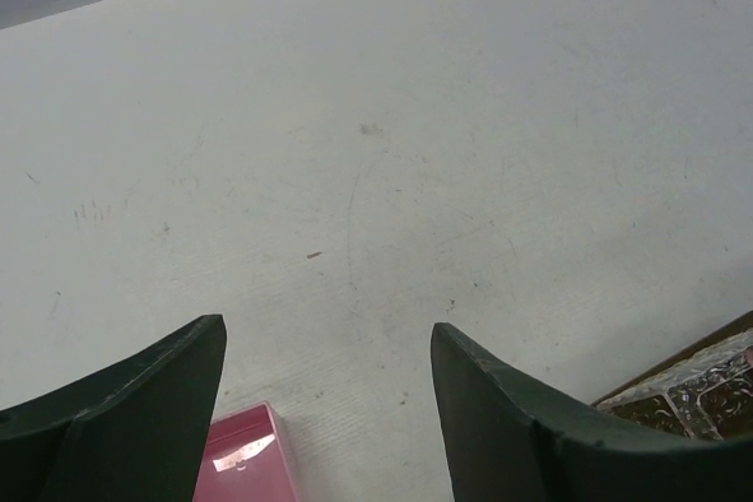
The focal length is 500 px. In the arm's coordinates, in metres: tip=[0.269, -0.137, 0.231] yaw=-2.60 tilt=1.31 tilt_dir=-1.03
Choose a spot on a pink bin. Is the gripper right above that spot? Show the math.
Pink bin: at (250, 496)
Where the gripper would land: (338, 427)
Error right in the image ≈ -0.057 m
Error up in the image ≈ -0.045 m
Image right, in the arm's axes = (cos(yaw), sin(yaw)) = (cos(-2.60), sin(-2.60)) = (-0.857, -0.516)
Image up, in the arm's axes = (-sin(yaw), cos(yaw)) = (0.516, -0.857)
Move = error right × image right + error up × image up = -0.057 × (-0.857, -0.516) + (-0.045) × (0.516, -0.857) = (0.026, 0.068) m
Target = tip + move = (0.269, -0.137) + (0.026, 0.068) = (0.295, -0.069) m
Length of the move = √(0.026² + 0.068²) = 0.073 m
Lined up (within 0.02 m)? 0.073 ≥ 0.02, so no
